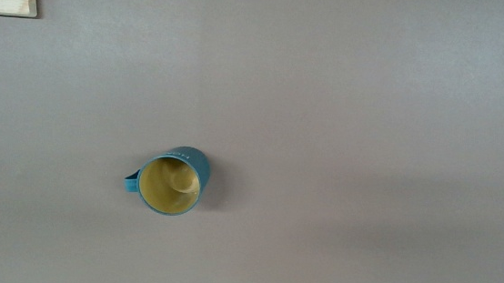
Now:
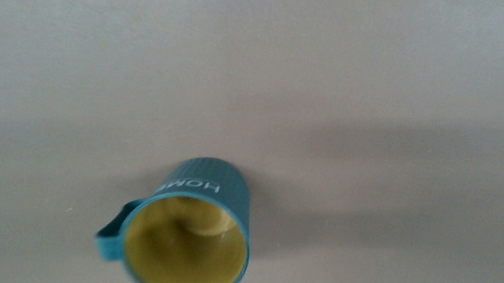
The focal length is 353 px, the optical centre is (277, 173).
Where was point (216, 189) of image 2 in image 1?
[187, 157]
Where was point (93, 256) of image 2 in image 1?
[116, 203]
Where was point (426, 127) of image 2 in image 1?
[312, 135]
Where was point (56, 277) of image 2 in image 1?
[93, 216]
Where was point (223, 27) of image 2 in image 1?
[198, 76]
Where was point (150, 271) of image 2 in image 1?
[150, 199]
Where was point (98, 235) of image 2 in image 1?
[125, 179]
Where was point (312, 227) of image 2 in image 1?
[247, 191]
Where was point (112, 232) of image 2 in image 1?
[132, 178]
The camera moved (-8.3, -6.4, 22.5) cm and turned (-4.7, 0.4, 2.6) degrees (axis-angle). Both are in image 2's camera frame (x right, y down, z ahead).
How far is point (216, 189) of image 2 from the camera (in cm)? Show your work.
In image 1: (187, 157)
Lens distortion: small
With the camera's turn undone = (187, 157) rotated by (4.7, -0.4, -2.6) degrees = (182, 132)
Disparity in y = 132 - 189 = -57 px
Pixels from centre = 132 - 173 = -41 px
Depth = (focal length * move down - pixels from centre * move ahead) / disparity = (353 * (-6.4) - (-41) * 22.5) / (-57) = (-2259.2 - (-922.5)) / (-57) = -1336.7 / (-57) = 23.5 cm
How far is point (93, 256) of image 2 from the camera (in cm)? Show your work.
In image 1: (116, 203)
Lens distortion: small
With the camera's turn undone = (116, 203) rotated by (4.7, -0.4, -2.6) degrees = (115, 181)
Disparity in y = 181 - 256 = -75 px
Pixels from centre = 181 - 173 = 8 px
Depth = (focal length * move down - pixels from centre * move ahead) / disparity = (353 * (-6.4) - 8 * 22.5) / (-75) = (-2259.2 - 180) / (-75) = -2439.2 / (-75) = 32.5 cm
